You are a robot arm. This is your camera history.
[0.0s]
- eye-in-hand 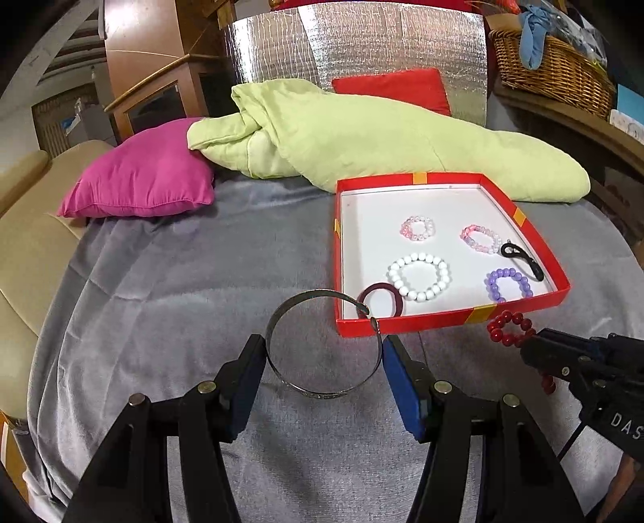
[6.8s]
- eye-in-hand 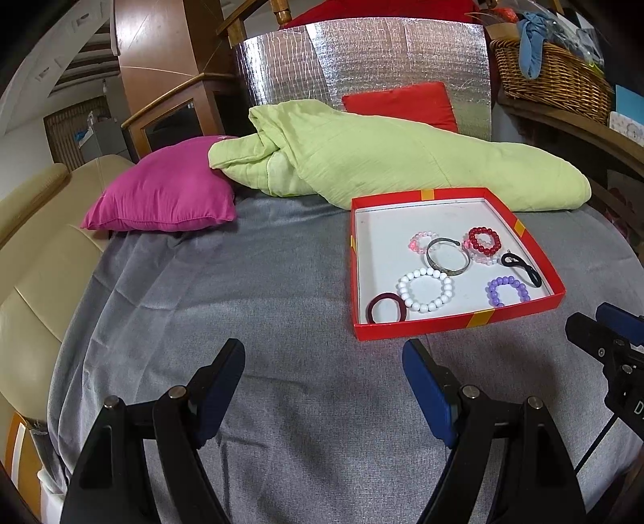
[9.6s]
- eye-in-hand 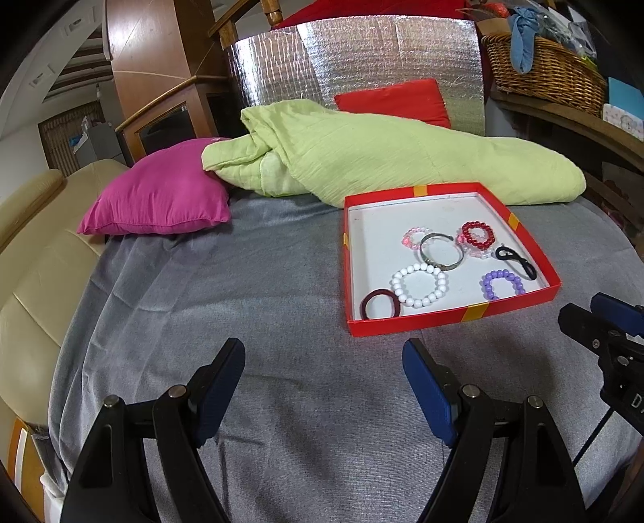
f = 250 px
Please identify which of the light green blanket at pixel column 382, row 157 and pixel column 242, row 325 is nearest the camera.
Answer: pixel column 242, row 325
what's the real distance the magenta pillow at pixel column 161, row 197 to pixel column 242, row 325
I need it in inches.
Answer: 14.1 in
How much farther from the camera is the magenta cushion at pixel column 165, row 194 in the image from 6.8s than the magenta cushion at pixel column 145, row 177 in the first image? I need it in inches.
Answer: 2.3 in
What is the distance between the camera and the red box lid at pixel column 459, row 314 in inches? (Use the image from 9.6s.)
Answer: 8.7 in
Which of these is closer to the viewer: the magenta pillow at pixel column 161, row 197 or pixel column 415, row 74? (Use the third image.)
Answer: the magenta pillow at pixel column 161, row 197
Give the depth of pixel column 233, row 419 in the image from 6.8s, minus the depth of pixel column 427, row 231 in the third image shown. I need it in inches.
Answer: -5.6 in
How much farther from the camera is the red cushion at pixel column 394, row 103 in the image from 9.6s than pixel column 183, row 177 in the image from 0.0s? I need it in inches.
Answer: 12.9 in
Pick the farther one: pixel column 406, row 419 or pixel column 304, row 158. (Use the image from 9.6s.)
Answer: pixel column 304, row 158
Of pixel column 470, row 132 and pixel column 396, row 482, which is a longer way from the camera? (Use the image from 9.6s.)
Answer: pixel column 470, row 132
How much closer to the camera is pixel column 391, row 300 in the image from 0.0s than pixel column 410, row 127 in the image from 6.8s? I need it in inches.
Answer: 5.5 in
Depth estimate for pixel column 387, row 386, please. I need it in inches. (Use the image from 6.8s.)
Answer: 8.0 in
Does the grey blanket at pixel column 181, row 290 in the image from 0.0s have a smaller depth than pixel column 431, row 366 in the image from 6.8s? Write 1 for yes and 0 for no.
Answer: 0
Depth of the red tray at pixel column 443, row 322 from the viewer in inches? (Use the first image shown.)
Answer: 7.9 in
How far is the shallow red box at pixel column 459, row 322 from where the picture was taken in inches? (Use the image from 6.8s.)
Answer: 8.7 in
